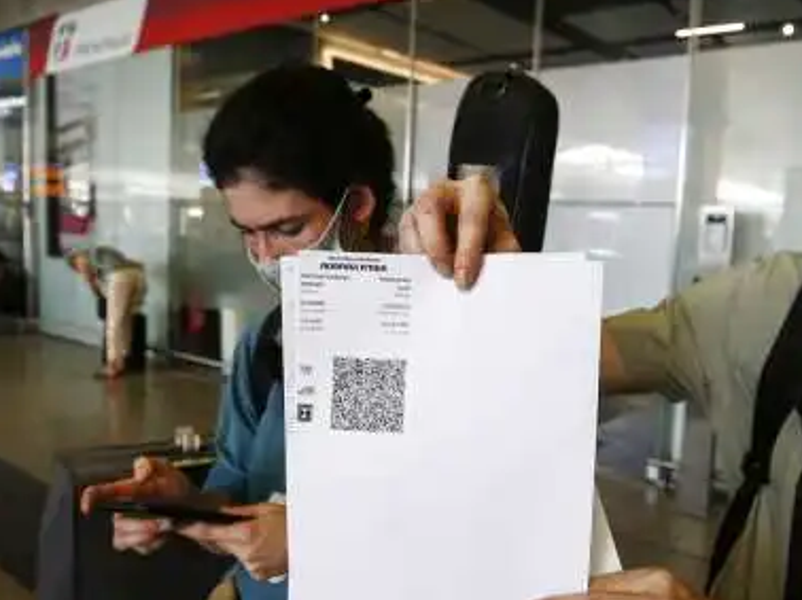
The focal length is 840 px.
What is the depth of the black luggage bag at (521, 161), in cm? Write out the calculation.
Edge pixels: (543, 84), (521, 248)
Physical span ≈ 25.6 cm
Apparent span = √((543 − 521)² + (248 − 84)²) = 165 px
Distance from the camera = focal length × physical span ÷ apparent span = 840 × 25.6 ÷ 165 = 130.3 cm
